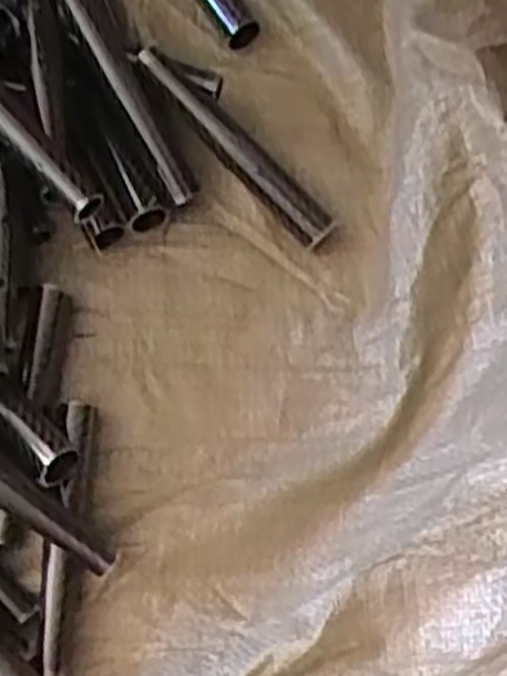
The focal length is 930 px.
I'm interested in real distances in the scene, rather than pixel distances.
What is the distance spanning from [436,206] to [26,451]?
259 millimetres

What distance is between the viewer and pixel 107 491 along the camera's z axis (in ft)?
1.709

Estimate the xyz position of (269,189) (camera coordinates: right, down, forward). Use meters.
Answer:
(0.009, -0.086, 0.555)

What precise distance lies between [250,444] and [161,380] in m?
0.065

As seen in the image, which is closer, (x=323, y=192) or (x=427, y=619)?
(x=427, y=619)

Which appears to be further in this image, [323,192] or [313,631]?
[323,192]

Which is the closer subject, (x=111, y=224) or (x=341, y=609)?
(x=341, y=609)

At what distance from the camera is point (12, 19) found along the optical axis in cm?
52.7

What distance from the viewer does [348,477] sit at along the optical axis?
51.8cm

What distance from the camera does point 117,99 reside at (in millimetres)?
550

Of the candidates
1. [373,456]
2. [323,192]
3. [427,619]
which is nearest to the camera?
[427,619]

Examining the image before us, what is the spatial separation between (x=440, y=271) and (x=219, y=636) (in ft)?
0.768

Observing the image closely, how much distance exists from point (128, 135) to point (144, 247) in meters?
0.065

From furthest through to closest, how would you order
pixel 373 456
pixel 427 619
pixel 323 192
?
pixel 323 192 → pixel 373 456 → pixel 427 619

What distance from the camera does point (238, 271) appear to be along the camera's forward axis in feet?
1.851

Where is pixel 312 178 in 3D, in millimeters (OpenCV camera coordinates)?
(35, -96, 577)

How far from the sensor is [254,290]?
561 millimetres

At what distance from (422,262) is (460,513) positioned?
0.469 ft

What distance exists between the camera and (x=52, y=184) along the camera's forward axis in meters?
0.498

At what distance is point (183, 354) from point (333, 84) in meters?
0.199

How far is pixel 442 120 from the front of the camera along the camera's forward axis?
52.8 cm

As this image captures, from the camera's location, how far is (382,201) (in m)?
0.580

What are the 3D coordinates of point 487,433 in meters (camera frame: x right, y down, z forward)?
(0.119, 0.049, 0.480)
